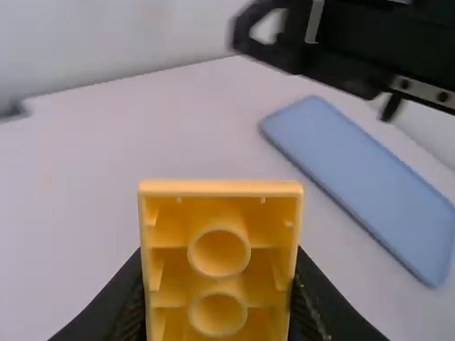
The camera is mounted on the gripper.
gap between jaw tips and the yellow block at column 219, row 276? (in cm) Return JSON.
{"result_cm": 1.8}
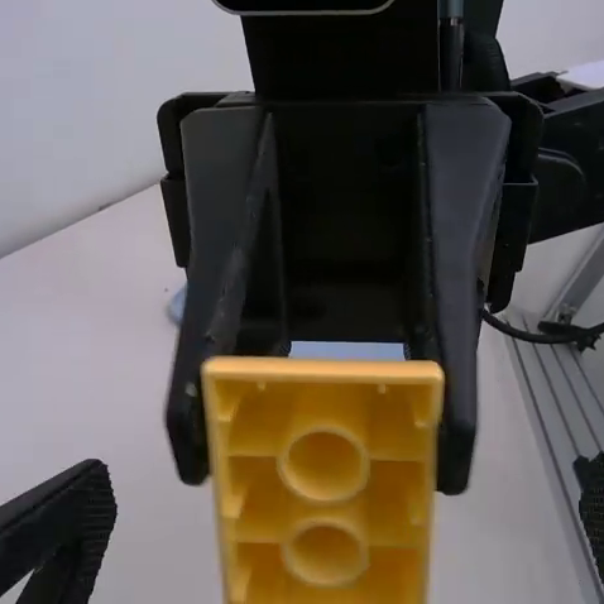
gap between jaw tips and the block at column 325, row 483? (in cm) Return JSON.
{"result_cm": 3.2}
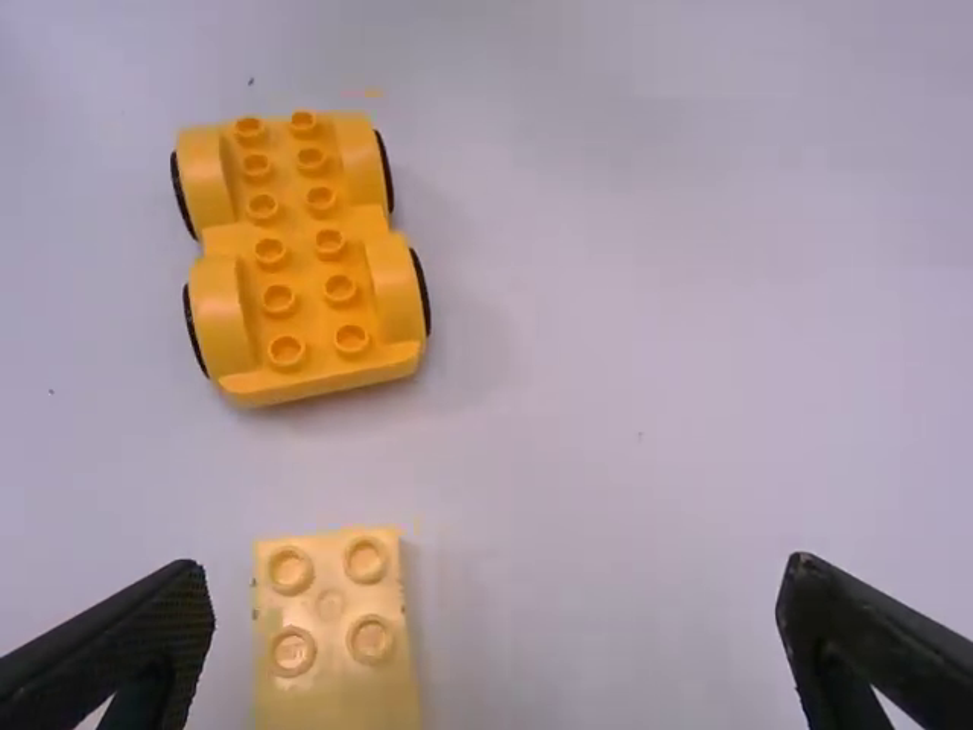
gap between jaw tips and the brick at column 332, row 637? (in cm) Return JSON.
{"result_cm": 4.9}
